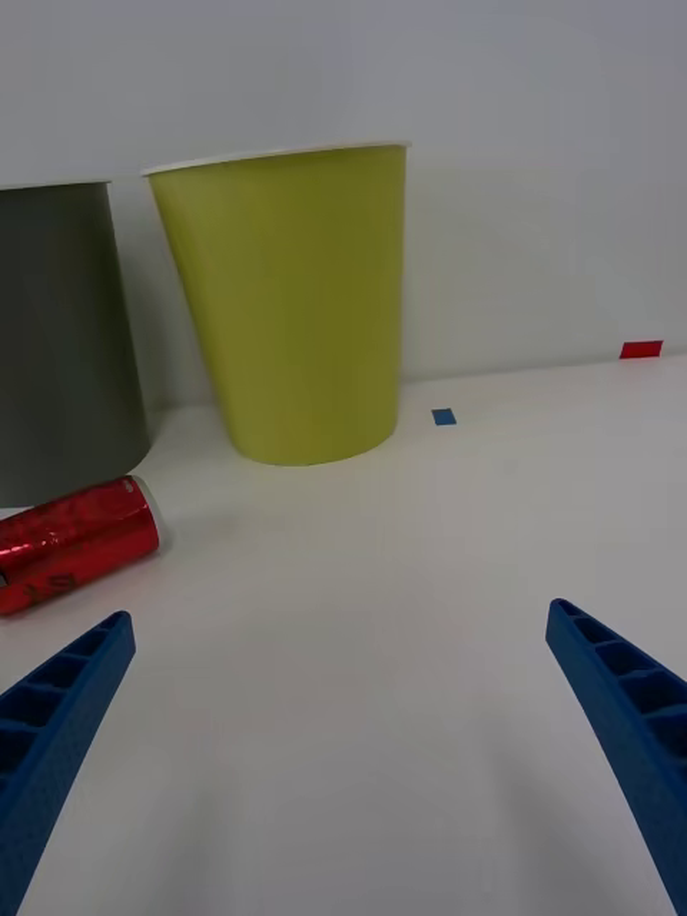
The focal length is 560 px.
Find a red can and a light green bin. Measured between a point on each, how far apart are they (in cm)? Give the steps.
Red can: at (65, 544), depth: about 32.8 cm
Light green bin: at (294, 302), depth: about 39.5 cm
Gap across the image: about 20.6 cm
Depth gap = 39.5 - 32.8 = 6.7 cm
Straight-line distance = sqrt(gap across the image^2 + depth gap^2) = sqrt(20.6^2 + 6.7^2) = 21.7 cm
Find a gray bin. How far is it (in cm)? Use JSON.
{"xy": [59, 337], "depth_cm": 40.5}
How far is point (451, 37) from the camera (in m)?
0.47
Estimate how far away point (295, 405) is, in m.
0.44
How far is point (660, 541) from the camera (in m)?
0.33
